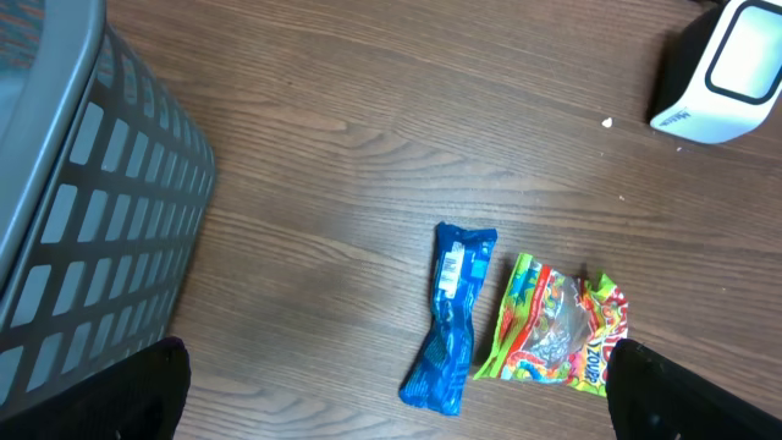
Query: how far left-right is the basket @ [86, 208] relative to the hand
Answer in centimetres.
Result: Something like 15.0cm to the left.
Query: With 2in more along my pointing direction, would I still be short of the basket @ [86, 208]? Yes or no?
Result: Yes
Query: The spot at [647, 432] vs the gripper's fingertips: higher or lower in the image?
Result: The spot at [647, 432] is lower in the image.
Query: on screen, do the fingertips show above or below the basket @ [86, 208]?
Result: In the frame, the fingertips are below the basket @ [86, 208].
